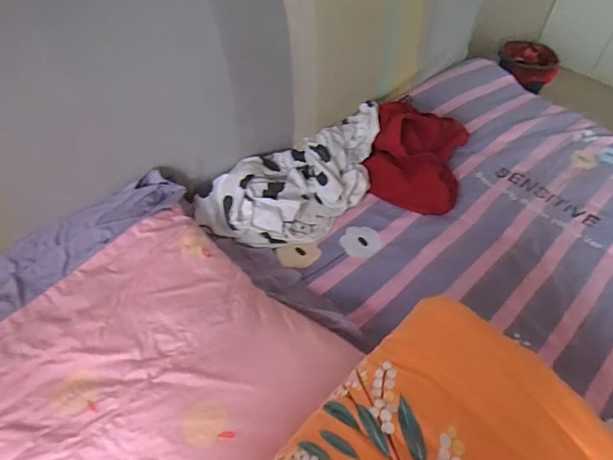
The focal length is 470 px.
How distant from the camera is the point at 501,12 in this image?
93.19 inches

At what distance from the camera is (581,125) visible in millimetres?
1285

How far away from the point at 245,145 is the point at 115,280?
380 mm

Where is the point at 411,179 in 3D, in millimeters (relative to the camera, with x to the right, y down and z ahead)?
(233, -111, 1049)

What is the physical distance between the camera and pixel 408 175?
1052mm

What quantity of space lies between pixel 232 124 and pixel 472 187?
0.590 m

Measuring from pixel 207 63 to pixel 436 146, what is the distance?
55.4 centimetres

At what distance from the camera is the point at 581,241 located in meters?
1.035

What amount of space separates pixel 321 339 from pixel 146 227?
13.65 inches

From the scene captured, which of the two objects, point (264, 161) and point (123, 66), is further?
point (264, 161)

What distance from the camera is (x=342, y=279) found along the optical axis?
93.6cm

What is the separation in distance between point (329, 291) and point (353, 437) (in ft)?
1.459

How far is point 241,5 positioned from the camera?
819mm

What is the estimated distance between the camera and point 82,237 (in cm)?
75.8

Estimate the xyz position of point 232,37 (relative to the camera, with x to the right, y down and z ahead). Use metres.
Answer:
(-0.131, -0.339, 0.835)

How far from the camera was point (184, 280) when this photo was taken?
2.603 feet

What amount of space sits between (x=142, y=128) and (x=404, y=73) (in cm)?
69.9

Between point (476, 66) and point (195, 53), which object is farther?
point (476, 66)

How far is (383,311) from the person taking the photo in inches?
34.58

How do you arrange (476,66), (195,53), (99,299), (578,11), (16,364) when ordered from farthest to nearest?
(578,11), (476,66), (195,53), (99,299), (16,364)

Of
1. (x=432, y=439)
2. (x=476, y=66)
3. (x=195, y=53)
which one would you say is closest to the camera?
(x=432, y=439)

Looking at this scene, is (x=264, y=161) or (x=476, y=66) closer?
(x=264, y=161)

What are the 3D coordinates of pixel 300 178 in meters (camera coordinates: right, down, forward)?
(-0.013, -0.109, 1.004)
